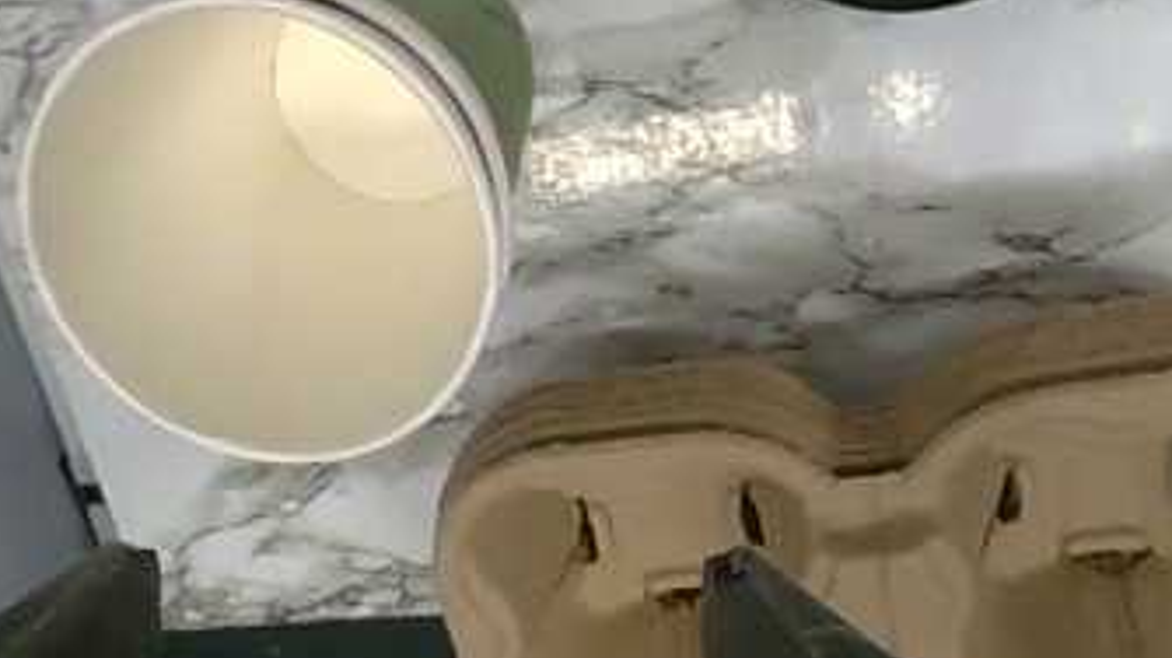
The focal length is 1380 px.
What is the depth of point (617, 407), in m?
0.32
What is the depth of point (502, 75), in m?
0.30
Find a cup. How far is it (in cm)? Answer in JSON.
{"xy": [271, 166], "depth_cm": 33.6}
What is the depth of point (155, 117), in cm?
27.4
